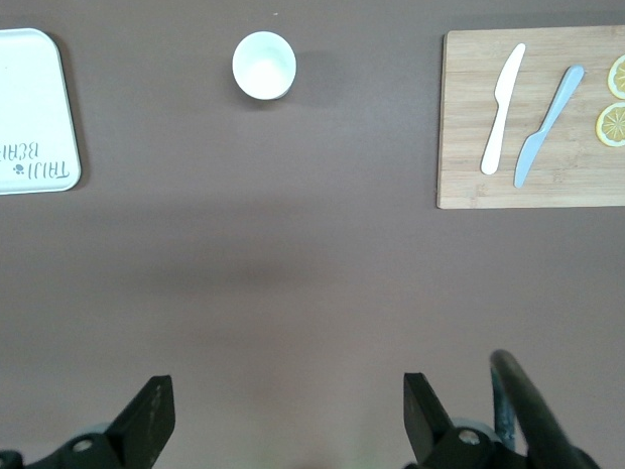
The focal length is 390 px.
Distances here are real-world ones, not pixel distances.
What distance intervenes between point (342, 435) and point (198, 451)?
9.92 inches

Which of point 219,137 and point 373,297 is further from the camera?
point 373,297

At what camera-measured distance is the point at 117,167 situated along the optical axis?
575mm

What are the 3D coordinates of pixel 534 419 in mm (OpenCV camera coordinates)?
(58, 48, 100)

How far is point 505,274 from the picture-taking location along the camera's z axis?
0.590 m

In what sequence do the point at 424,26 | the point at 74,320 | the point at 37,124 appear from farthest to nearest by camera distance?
the point at 74,320 > the point at 37,124 > the point at 424,26

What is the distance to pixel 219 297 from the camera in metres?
0.611

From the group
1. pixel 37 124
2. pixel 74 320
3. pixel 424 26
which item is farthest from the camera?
pixel 74 320

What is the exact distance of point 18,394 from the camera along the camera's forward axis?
65.6cm

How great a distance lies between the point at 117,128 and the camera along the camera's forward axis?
1.849 feet

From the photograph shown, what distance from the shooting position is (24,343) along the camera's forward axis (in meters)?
0.636

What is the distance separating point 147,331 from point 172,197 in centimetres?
22.4

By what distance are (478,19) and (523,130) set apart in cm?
16.1

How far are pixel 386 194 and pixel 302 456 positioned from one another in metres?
0.469

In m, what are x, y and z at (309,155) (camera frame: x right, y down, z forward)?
(-0.004, -0.113, 0.564)

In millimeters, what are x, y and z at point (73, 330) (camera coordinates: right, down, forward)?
(-389, 156, 629)

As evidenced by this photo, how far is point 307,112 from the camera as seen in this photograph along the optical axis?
552 millimetres

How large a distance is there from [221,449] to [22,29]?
0.707 m

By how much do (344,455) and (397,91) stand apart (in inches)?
23.42

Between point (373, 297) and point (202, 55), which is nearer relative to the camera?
point (202, 55)

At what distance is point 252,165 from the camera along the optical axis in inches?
22.40

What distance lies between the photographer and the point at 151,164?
57.3 cm

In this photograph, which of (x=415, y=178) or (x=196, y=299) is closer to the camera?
(x=415, y=178)
